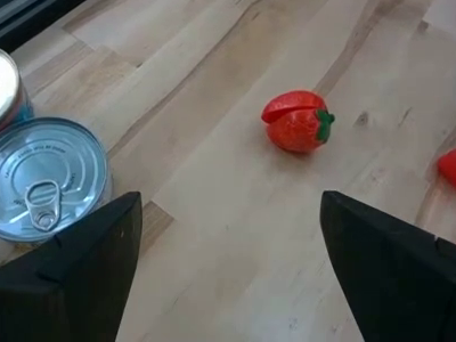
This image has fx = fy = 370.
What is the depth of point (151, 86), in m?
0.312
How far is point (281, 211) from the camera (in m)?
0.262
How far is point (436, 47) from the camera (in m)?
0.356
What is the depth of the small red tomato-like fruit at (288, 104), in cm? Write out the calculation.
Real size ≈ 4.2 cm
Edges: (263, 111), (321, 97)
Size in pixels = √((321 - 263)² + (111 - 97)²) = 60 px
Depth = focal length · real size / size in pixels = 370 · 4.2 / 60 = 25.9 cm
